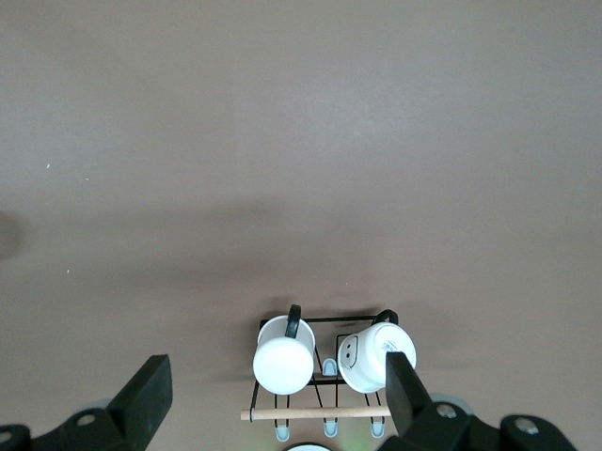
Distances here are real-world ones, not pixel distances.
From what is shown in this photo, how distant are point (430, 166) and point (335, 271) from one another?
240 millimetres

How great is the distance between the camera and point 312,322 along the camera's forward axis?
664 mm

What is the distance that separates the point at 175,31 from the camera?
563 millimetres

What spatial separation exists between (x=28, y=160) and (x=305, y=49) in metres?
0.494

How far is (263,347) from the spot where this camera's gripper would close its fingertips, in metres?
0.372

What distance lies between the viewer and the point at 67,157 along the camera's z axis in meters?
0.603

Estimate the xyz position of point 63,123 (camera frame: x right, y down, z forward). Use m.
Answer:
(-0.394, -0.170, 0.592)

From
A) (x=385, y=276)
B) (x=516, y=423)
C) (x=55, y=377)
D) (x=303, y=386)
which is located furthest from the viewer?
(x=55, y=377)

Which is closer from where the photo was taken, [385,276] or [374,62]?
[374,62]

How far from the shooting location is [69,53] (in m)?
0.569

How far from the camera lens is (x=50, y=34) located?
1.848 ft

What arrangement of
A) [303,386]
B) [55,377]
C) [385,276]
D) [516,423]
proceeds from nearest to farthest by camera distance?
[516,423]
[303,386]
[385,276]
[55,377]

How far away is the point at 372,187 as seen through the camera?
0.614 m

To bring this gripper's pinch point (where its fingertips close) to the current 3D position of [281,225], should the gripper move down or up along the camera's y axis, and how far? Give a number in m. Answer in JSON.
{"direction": "up", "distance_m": 0.063}

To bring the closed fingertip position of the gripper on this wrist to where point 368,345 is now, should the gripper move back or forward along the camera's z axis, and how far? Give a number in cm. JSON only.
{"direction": "forward", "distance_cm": 35.3}

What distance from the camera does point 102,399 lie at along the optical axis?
0.699 metres

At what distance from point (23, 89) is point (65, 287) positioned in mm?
338

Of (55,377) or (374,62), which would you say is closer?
(374,62)

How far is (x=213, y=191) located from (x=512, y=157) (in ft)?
1.655

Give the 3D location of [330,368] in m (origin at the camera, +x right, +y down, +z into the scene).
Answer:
(0.040, 0.208, 0.531)

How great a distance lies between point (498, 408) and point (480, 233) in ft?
1.176

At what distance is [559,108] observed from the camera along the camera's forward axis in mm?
586

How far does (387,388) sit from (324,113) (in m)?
0.505

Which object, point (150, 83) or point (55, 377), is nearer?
point (150, 83)

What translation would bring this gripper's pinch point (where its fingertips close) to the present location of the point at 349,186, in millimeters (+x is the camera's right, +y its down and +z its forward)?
(88, -128, 450)

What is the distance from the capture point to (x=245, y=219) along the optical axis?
626mm

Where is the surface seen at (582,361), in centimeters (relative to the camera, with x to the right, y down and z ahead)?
(52.9, 25.5, 68.2)
